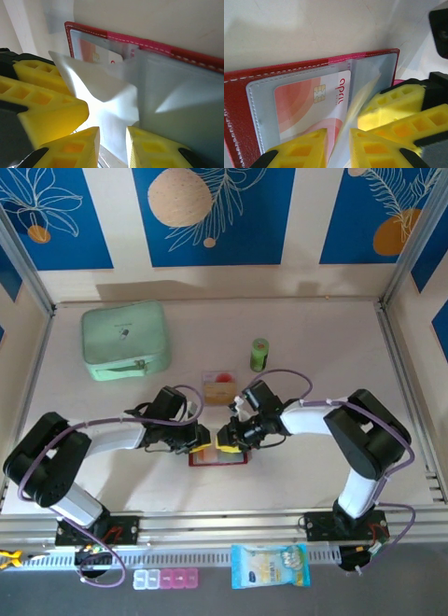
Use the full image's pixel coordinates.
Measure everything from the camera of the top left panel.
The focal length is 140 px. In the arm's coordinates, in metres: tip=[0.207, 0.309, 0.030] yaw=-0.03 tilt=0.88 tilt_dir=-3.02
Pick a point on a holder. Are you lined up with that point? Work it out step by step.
Holder: pixel (168, 50)
Going straight down, the gripper lands at: (127, 123)
Error right in the image ≈ 0.017 m
Error up in the image ≈ 0.059 m
Image right, in the arm's axes = (cos(yaw), sin(yaw)) = (cos(-0.03), sin(-0.03)) = (1.000, -0.030)
Image up, in the arm's axes = (-sin(yaw), cos(yaw)) = (0.030, 1.000)
Move = error right × image right + error up × image up = 0.017 × (1.000, -0.030) + 0.059 × (0.030, 1.000) = (0.019, 0.058) m
Goal = tip + move = (0.207, 0.309) + (0.019, 0.058) = (0.226, 0.367) m
Distance to move = √(0.019² + 0.058²) = 0.061 m
Lined up (within 0.02 m)? 0.061 ≥ 0.02, so no
